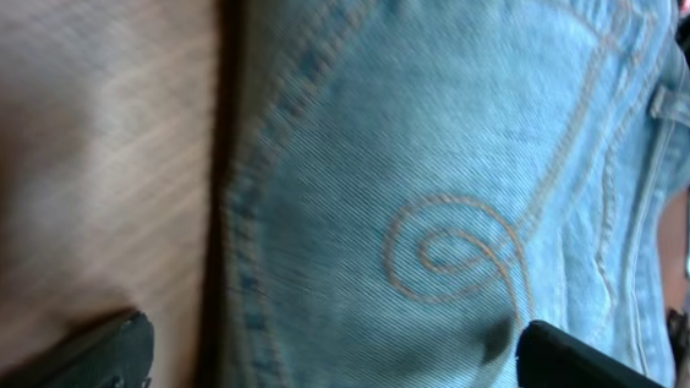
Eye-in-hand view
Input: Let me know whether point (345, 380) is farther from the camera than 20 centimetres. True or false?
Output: False.
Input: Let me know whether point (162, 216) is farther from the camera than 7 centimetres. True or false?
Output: True.
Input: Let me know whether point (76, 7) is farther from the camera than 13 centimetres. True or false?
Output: False.
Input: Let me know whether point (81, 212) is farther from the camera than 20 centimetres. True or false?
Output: False.
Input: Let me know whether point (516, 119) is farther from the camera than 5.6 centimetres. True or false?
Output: True.
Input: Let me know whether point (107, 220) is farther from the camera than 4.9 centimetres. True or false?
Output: True.
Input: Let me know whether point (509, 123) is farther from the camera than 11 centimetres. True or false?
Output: False.
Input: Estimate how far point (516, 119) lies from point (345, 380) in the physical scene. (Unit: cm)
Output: 7.1 centimetres.
